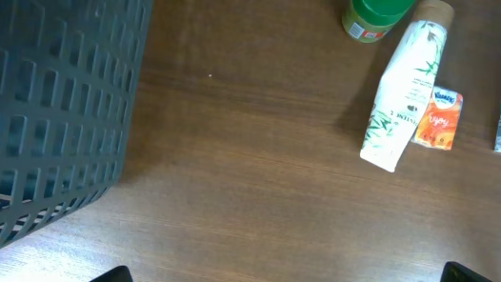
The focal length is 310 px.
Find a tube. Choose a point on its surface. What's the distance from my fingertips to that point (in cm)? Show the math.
Where the fingertips would meet: pixel (287, 281), depth ~ 9.5 cm
Tube: pixel (410, 74), depth ~ 38.6 cm
Forward = object depth - fingertip depth = 38.6 - 9.5 = 29.1 cm
Right of the fingertips ~ 15.1 cm
Down from the fingertips ~ -15.6 cm
Total distance = sqrt(forward**2 + right**2 + down**2) = sqrt(29.1**2 + 15.1**2 + (-15.6)**2) = 36.3 cm
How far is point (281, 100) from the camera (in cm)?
41.6
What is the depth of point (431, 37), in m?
0.372
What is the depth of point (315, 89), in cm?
41.7
